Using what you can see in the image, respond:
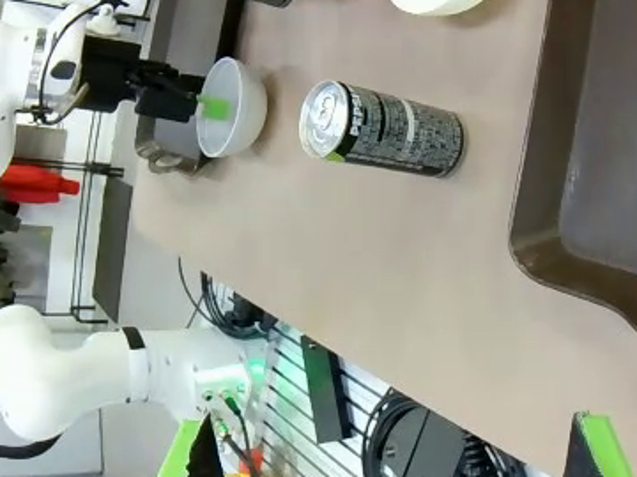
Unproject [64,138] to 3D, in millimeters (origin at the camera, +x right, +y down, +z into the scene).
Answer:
(-1600, -624, 3797)

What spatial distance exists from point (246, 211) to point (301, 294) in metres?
0.151

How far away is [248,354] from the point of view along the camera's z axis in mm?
986

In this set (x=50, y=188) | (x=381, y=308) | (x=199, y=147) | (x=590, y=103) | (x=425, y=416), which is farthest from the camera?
(x=50, y=188)

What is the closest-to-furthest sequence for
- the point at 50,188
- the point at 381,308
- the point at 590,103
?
the point at 590,103 < the point at 381,308 < the point at 50,188

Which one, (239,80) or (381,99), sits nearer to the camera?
(381,99)

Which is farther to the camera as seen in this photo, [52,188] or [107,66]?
[52,188]

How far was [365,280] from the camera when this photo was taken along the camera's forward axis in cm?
55.1

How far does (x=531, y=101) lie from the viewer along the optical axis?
0.375 m

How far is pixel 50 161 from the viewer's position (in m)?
3.792

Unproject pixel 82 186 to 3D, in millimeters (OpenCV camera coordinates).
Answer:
(-1523, -336, 3945)

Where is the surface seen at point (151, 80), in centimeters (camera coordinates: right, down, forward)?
(-18.2, -17.0, 66.5)

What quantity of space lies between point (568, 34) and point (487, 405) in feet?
0.846

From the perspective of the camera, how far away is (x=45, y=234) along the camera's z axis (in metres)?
3.936

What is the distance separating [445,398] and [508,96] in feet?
0.744

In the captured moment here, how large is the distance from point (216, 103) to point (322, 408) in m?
0.409

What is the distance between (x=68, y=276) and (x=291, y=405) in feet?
11.758

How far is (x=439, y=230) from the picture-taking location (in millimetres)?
480

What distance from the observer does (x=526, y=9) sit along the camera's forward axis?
0.415 meters

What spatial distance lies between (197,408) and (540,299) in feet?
2.280

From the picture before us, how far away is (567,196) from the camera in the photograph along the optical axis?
15.07 inches

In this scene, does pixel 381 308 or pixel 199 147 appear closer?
pixel 381 308

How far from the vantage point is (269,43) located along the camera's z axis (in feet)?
2.356
